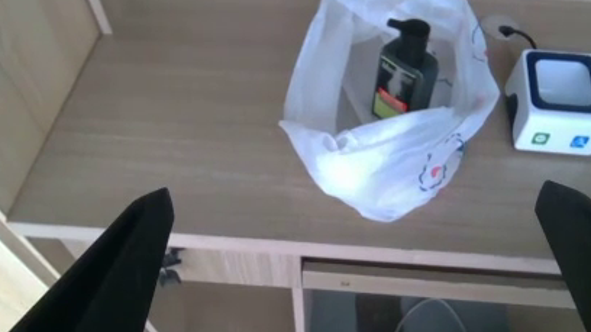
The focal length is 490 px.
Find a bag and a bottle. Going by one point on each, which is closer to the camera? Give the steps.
Bag: at (381, 163), depth: about 43.8 cm
Bottle: at (406, 73), depth: about 50.6 cm
Depths: 43.8 < 50.6
Closer: bag
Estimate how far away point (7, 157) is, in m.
0.505
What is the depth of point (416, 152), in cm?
44.7
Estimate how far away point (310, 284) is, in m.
0.611
